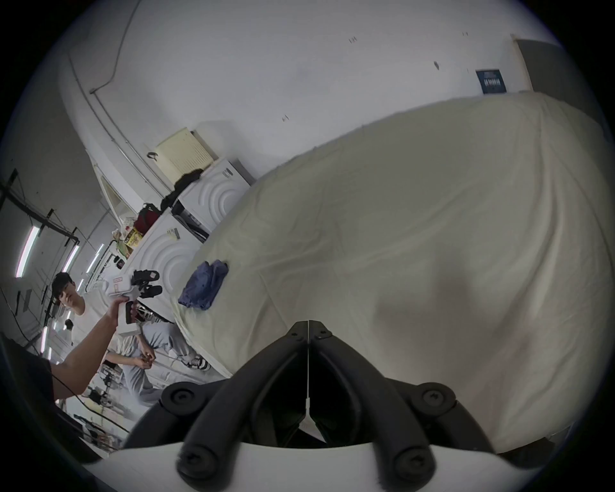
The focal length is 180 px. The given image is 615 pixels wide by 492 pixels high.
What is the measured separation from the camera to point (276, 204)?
26.19 inches

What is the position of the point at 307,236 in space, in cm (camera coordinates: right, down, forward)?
(-0.1, -2.1, 39.9)

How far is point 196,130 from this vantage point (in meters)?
1.287

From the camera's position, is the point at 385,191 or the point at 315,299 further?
the point at 385,191

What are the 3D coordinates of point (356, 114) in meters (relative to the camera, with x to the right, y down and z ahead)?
(0.290, -0.777, 0.863)

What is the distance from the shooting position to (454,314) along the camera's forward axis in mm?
140

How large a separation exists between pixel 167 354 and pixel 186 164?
58.54 inches

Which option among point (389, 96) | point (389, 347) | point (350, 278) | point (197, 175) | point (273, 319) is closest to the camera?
point (389, 347)

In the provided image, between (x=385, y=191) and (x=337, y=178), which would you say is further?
(x=337, y=178)

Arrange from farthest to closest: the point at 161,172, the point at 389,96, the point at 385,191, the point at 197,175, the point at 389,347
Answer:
the point at 161,172, the point at 197,175, the point at 389,96, the point at 385,191, the point at 389,347

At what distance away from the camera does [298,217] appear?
483 mm

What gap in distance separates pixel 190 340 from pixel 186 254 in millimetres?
736

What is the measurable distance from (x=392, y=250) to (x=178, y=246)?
121.0cm

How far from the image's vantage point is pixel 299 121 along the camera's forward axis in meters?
1.027

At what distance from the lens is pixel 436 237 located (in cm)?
20.9

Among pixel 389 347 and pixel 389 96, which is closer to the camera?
pixel 389 347

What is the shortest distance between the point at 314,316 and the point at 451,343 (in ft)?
0.597

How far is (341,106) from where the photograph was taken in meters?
0.858

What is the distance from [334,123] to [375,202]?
3.031 feet

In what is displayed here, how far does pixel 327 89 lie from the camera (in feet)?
2.602

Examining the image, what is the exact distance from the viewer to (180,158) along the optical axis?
117.9cm

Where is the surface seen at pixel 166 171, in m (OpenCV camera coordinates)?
(-1.251, -0.659, 1.205)

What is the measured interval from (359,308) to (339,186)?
346 millimetres
